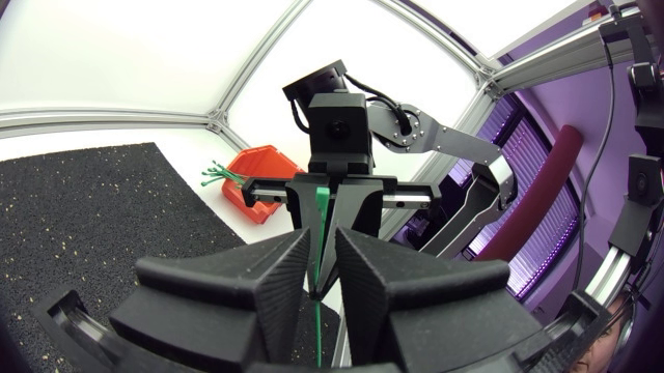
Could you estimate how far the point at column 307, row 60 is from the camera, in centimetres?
76.2

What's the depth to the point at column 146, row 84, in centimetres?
46.1

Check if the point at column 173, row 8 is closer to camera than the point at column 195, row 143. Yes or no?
Yes

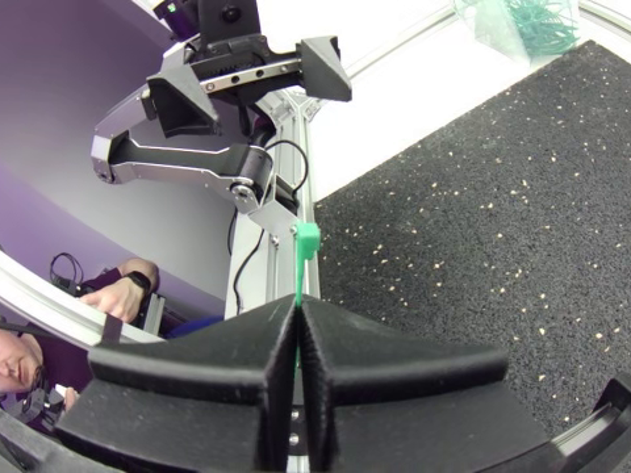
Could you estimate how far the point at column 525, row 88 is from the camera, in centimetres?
31.3

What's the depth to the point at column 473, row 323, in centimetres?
24.7

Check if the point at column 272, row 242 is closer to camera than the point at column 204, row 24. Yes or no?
No

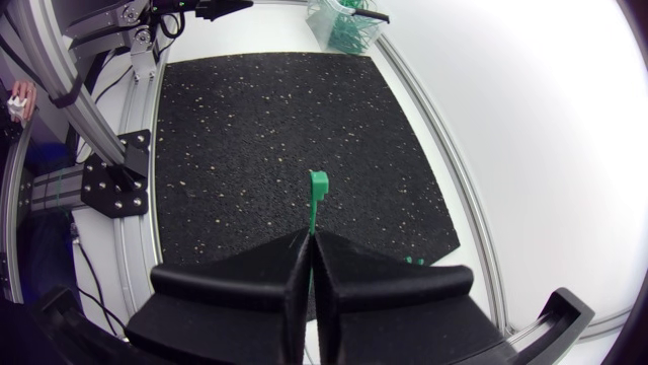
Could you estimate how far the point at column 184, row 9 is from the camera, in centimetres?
29.8

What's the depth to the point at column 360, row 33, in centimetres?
55.6

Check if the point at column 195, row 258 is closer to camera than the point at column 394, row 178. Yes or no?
Yes

